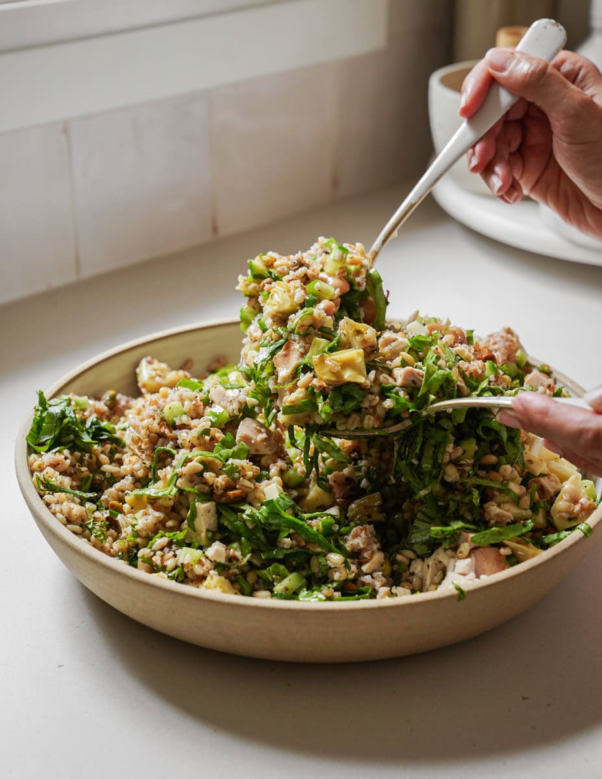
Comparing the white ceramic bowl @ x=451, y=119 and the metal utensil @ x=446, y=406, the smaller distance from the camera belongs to the metal utensil.
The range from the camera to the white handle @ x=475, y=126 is 897 mm.
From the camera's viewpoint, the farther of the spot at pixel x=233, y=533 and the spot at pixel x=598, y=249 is the spot at pixel x=598, y=249.
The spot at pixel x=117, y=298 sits 1151 mm from the camera.
